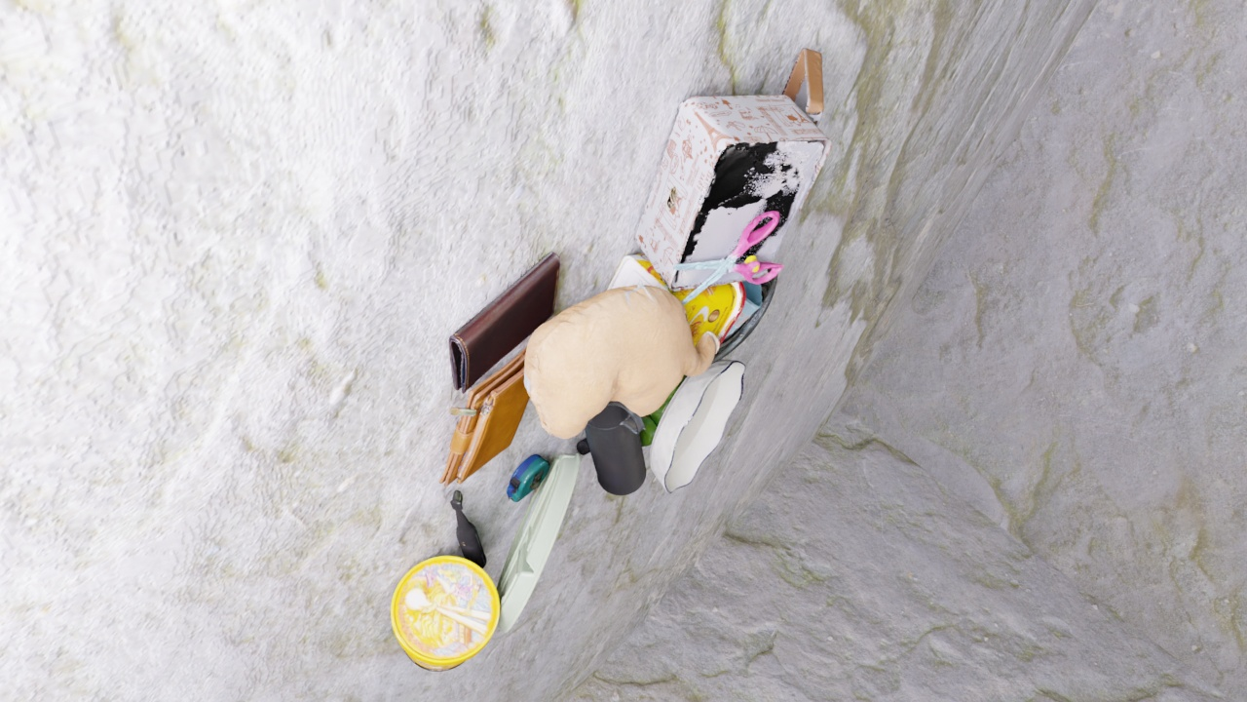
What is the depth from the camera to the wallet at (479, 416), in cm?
86.2
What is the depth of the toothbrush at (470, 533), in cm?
103.4
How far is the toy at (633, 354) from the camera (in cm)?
85.1
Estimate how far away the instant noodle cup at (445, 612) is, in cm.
102.9
